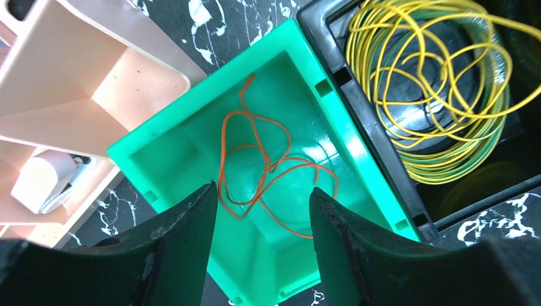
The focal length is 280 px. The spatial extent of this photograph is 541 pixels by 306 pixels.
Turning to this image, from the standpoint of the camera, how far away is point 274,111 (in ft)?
0.693

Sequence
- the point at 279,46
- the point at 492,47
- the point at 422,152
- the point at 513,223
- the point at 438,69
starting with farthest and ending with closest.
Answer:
the point at 513,223 > the point at 422,152 > the point at 438,69 > the point at 492,47 > the point at 279,46

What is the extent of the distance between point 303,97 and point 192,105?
96mm

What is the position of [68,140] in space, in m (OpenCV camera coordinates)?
(-0.127, -0.010, 0.175)

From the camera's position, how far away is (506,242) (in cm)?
3.3

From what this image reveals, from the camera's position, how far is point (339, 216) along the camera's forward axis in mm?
96

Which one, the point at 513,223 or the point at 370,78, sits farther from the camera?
the point at 513,223

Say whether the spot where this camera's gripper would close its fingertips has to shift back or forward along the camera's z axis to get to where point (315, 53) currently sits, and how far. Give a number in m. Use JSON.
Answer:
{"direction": "back", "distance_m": 0.021}

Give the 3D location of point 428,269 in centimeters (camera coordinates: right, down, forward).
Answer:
(2.7, 1.9, 4.6)

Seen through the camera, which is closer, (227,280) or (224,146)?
(227,280)

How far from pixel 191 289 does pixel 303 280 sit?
0.134 m

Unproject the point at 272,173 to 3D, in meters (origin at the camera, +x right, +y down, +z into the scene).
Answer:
(0.006, 0.015, 0.229)

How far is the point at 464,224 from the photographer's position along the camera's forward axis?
236 millimetres

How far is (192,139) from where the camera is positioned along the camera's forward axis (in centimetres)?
22.3

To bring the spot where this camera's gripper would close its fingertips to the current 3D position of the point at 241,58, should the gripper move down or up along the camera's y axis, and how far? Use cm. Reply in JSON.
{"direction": "up", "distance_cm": 6.3}

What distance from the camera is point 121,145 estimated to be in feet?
0.482

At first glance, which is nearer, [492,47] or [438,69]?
[492,47]

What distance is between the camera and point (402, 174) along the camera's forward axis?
0.141 meters

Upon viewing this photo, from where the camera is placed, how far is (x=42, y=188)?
0.183 metres

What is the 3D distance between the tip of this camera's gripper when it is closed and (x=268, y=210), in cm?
9.6

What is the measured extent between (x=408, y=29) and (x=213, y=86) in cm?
14.1

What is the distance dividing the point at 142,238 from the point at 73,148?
13.6 centimetres

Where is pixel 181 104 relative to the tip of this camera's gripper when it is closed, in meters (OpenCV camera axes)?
(-0.040, -0.043, -0.011)

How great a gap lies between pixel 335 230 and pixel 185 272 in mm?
52

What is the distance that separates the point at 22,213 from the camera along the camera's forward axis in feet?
0.654

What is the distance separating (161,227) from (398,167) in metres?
0.115

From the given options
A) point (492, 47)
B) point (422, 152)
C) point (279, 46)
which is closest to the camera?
point (279, 46)
